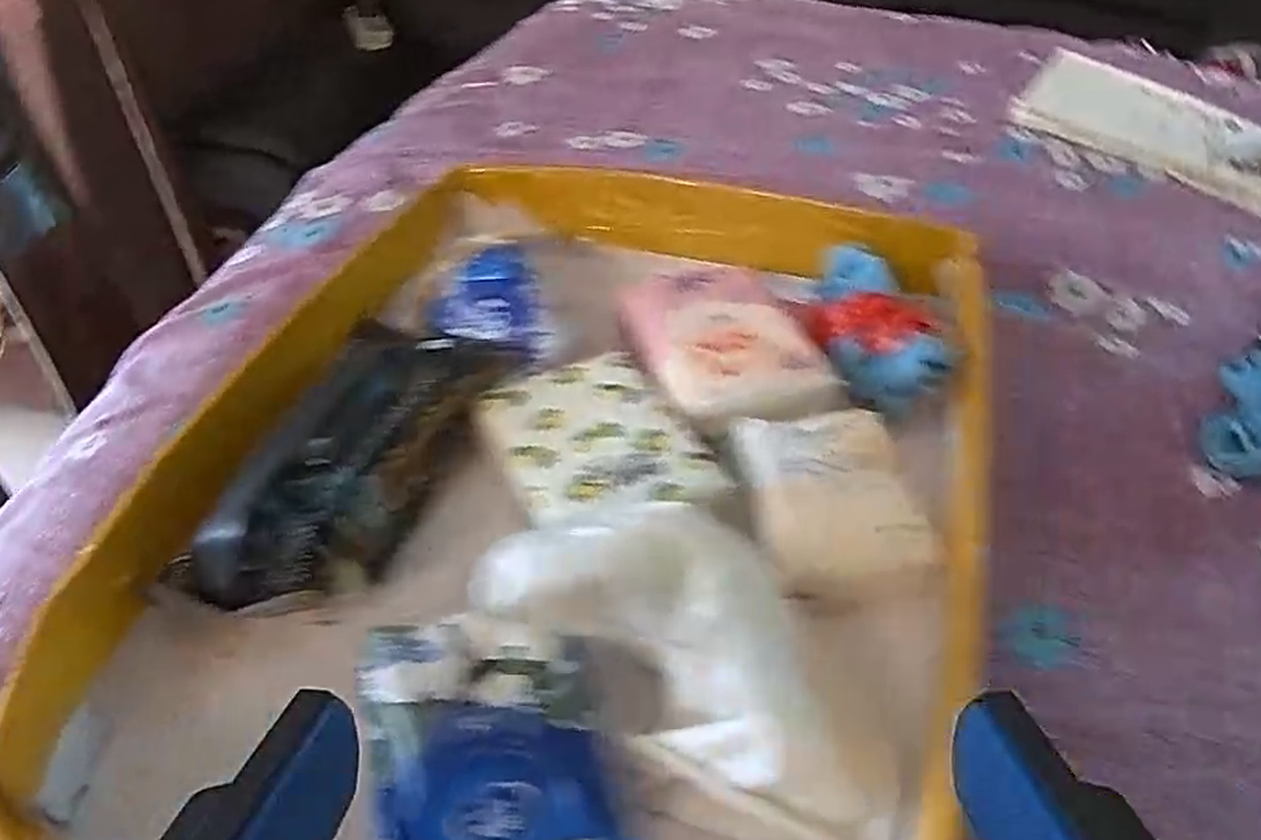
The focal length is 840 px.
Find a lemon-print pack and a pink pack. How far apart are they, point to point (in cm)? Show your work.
Lemon-print pack: at (605, 437), depth ≈ 24.7 cm
Pink pack: at (728, 344), depth ≈ 27.8 cm
Gap across the image ≈ 5.1 cm
Depth gap = 27.8 − 24.7 = 3.1 cm
Total distance = √(gap across the image² + depth gap²) = √(5.1² + 3.1²) = 6.0 cm
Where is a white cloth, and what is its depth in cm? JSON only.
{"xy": [728, 642], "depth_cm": 18.0}
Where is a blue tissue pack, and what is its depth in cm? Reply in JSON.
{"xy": [497, 809], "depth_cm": 16.7}
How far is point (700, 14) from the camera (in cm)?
64.8
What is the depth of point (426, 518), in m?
0.258
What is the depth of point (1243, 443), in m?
0.260
